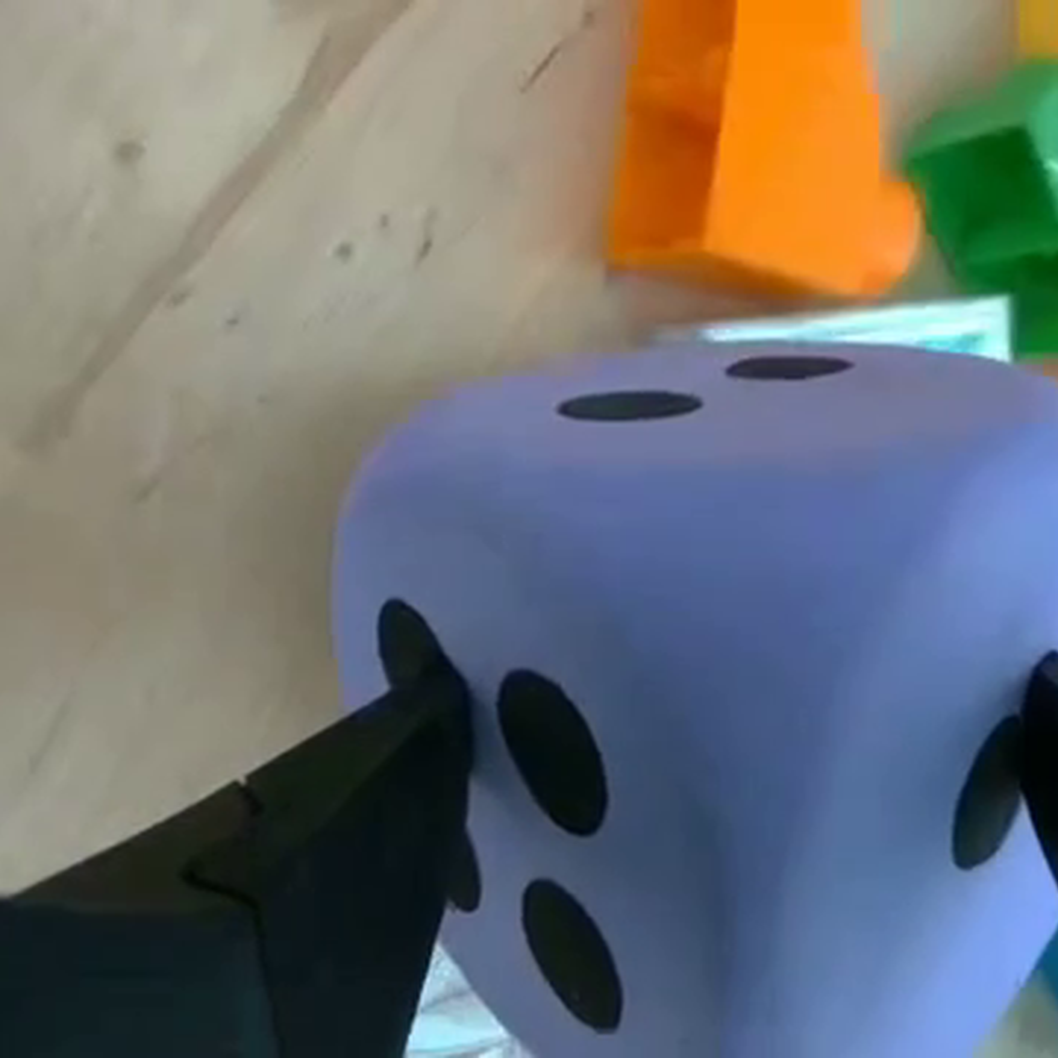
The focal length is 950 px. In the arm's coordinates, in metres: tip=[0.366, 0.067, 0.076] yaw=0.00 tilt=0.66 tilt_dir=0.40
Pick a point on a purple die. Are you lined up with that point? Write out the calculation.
Purple die: pixel (745, 553)
Spot straight below the gripper: (740, 696)
Gap right in the picture ~ -0.018 m
Gap up in the picture ~ 0.020 m
Picture right, in the arm's axes = (cos(yaw), sin(yaw)) = (cos(0.00), sin(0.00)) = (1.000, 0.000)
Picture up, in the arm's axes = (-sin(yaw), cos(yaw)) = (0.000, 1.000)
Move = gap right * picture right + gap up * picture up = -0.018 * (1.000, 0.000) + 0.020 * (0.000, 1.000) = (-0.018, 0.020) m
New position = tip + move = (0.366, 0.067) + (-0.018, 0.020) = (0.348, 0.087) m
Distance to move = sqrt((-0.018)**2 + 0.020**2) = 0.027 m
Lined up (within 0.02 m)? 0.027 >= 0.02, so no
